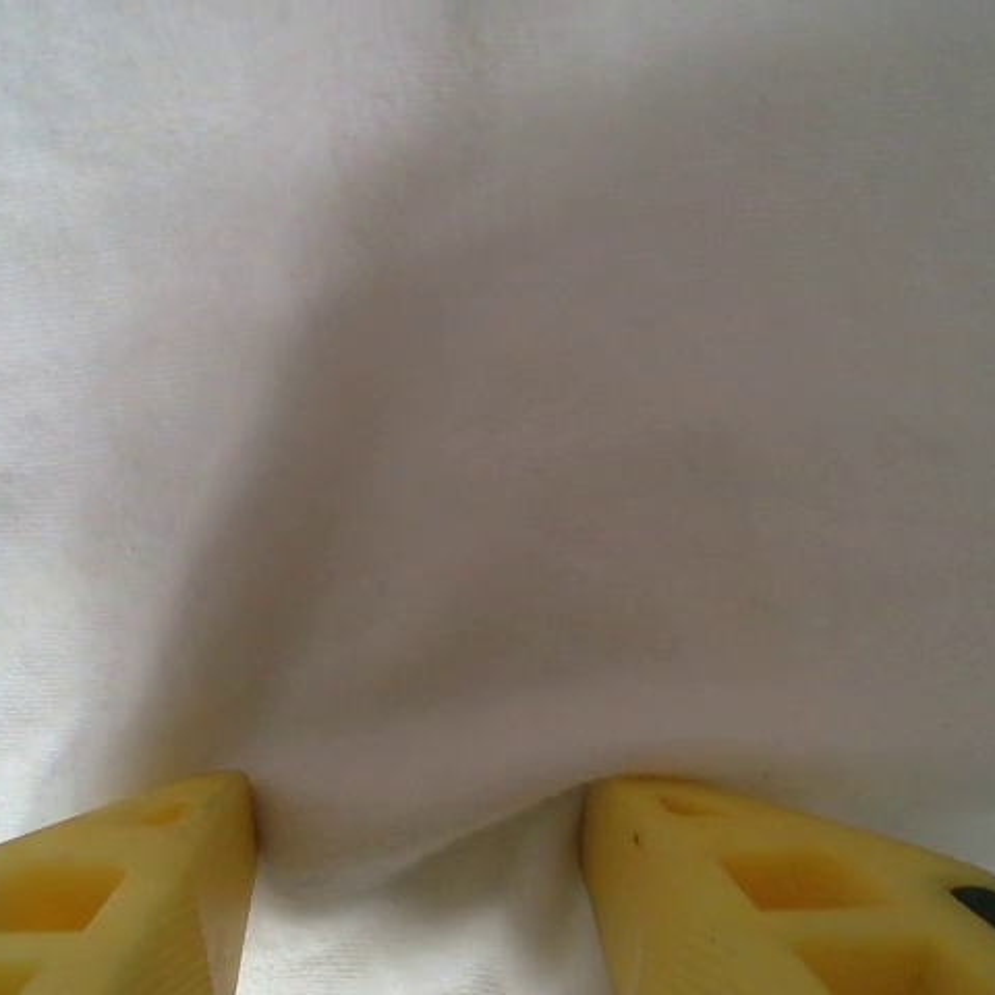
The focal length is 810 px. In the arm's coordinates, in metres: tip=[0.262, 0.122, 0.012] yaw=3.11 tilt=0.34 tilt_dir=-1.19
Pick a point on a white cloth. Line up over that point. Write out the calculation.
White cloth: at (432, 415)
Going straight down, the gripper lands at: (423, 800)
Offset right in the picture ≈ 0.002 m
Offset up in the picture ≈ 0.045 m
Picture right, in the arm's axes = (cos(yaw), sin(yaw)) = (cos(3.11), sin(3.11)) = (-1.000, 0.032)
Picture up, in the arm's axes = (-sin(yaw), cos(yaw)) = (-0.032, -1.000)
Move = offset right · picture right + offset up · picture up = 0.002 · (-1.000, 0.032) + 0.045 · (-0.032, -1.000) = (-0.003, -0.045) m
Goal = tip + move = (0.262, 0.122) + (-0.003, -0.045) = (0.259, 0.077) m
Length of the move = √((-0.003)² + (-0.045)²) = 0.045 m
Already lined up (within 0.02 m)? 0.045 ≥ 0.02, so no
